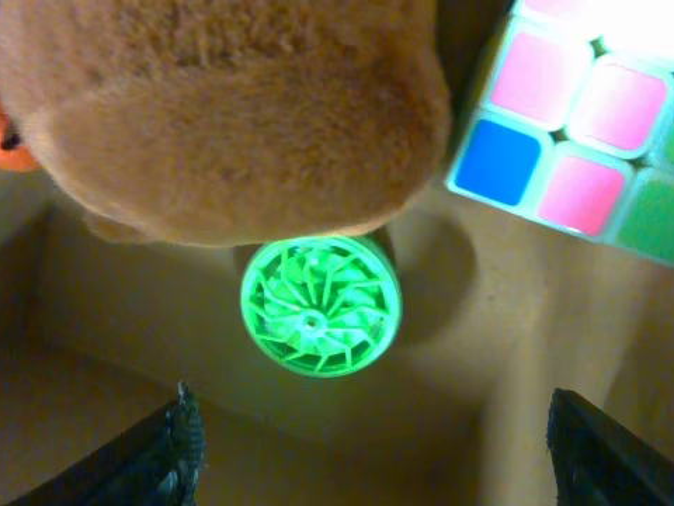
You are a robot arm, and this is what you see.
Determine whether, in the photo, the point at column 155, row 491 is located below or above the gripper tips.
Below.
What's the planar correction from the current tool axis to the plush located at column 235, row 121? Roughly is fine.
0.03 m left, then 0.06 m up.
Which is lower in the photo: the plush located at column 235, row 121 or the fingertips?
The fingertips.
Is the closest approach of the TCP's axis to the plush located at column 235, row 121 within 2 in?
No
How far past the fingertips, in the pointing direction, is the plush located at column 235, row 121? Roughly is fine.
Roughly 0.02 m.
